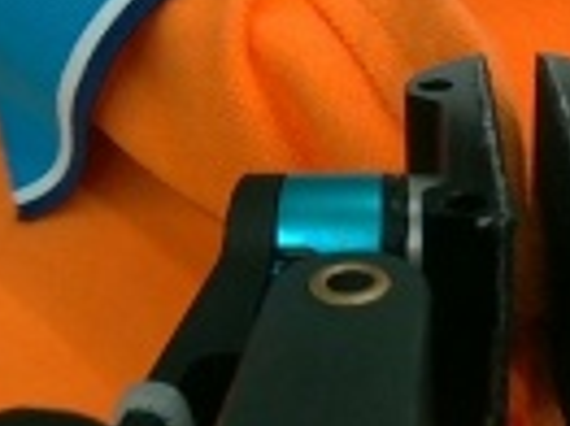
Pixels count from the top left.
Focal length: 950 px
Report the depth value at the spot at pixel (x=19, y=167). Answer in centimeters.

18.6 centimeters

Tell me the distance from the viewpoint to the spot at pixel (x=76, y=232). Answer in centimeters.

19.1 centimeters

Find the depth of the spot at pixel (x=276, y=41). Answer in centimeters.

14.8 centimeters

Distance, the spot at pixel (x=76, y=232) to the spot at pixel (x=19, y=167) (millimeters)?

16 millimeters

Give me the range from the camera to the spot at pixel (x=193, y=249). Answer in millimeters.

182 millimeters

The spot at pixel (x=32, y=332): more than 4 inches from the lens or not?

yes

